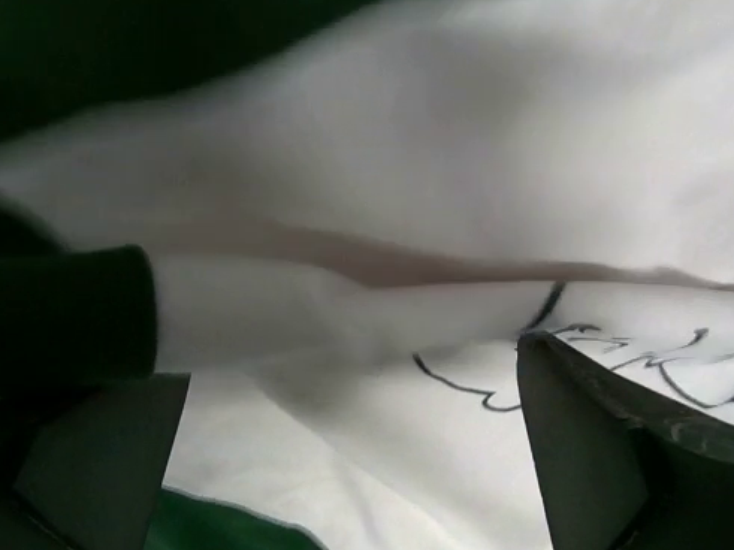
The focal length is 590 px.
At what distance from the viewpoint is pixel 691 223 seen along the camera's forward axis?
0.465ft

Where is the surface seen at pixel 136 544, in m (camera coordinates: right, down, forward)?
(-0.047, 0.055, 0.120)

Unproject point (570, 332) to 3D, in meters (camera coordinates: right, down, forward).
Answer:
(0.051, 0.014, 0.147)

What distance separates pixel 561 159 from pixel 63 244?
10.4cm

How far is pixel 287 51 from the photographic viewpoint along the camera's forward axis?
0.10 metres

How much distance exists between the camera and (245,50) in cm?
10.0

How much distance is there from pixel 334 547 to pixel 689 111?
157 mm

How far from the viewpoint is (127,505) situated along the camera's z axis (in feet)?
0.38

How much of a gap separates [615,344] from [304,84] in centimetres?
10.2

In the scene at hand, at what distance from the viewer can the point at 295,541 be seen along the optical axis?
18.1 cm

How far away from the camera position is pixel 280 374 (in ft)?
0.47

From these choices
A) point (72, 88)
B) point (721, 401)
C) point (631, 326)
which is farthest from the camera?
point (721, 401)

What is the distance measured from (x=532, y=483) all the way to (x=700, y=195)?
0.10 meters

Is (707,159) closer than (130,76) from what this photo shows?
No

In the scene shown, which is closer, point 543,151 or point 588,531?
point 588,531

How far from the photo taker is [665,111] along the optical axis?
0.12 metres

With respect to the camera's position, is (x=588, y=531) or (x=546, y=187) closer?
(x=588, y=531)

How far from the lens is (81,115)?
0.10 meters

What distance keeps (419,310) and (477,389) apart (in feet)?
0.12

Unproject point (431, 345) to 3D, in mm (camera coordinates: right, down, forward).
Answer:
(16, 18, 145)

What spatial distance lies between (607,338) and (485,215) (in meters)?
0.05

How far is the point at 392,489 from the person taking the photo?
0.573ft

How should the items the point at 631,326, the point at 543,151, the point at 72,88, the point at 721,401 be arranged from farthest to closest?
the point at 721,401, the point at 631,326, the point at 543,151, the point at 72,88
